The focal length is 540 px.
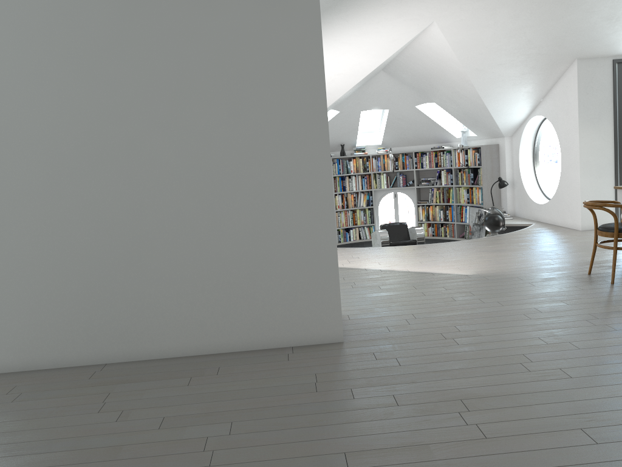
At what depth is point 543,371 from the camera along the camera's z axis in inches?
121

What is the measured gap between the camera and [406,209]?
121 ft

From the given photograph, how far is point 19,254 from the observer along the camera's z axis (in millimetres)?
3634

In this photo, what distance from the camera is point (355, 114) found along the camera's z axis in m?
10.9

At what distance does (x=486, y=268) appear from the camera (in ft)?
19.1

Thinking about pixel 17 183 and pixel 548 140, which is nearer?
pixel 17 183

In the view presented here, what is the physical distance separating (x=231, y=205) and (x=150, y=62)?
1.08 meters

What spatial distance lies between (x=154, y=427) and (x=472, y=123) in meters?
8.87

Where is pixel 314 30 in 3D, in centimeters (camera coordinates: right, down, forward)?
(3, -125, 360)

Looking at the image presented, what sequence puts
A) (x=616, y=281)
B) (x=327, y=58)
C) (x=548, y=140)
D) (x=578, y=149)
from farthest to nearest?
(x=548, y=140) > (x=578, y=149) > (x=327, y=58) > (x=616, y=281)

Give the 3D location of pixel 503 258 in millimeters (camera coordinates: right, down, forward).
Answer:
(2247, 482, 6272)

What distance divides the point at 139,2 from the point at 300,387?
264cm

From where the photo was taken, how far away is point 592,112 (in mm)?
7695

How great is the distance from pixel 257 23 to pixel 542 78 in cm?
594

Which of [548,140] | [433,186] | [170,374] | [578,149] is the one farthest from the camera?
[548,140]

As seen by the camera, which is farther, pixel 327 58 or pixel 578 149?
pixel 578 149

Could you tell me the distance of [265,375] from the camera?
10.9ft

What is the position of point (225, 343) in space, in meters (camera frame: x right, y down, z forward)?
(-0.60, 0.88, 3.77)

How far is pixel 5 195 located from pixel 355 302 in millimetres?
2890

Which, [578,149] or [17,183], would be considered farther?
[578,149]

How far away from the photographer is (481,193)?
412 inches

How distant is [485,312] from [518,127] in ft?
20.6

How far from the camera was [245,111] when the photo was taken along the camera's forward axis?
143 inches
